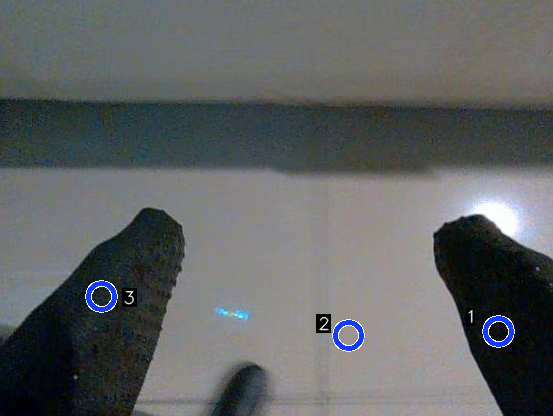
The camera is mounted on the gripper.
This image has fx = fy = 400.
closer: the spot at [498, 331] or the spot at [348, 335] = the spot at [498, 331]
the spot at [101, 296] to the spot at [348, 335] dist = 59.6 centimetres
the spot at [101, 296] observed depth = 6.6 centimetres
